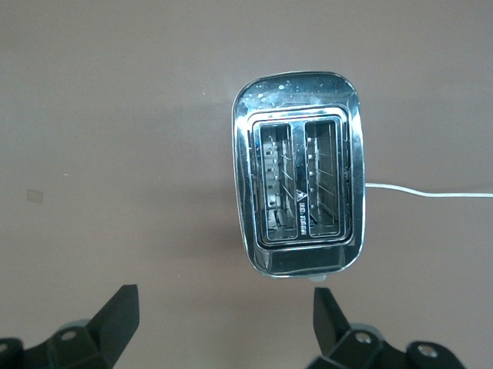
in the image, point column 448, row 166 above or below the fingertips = above
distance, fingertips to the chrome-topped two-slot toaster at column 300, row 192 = 21cm
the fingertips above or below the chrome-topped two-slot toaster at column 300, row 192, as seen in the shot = below
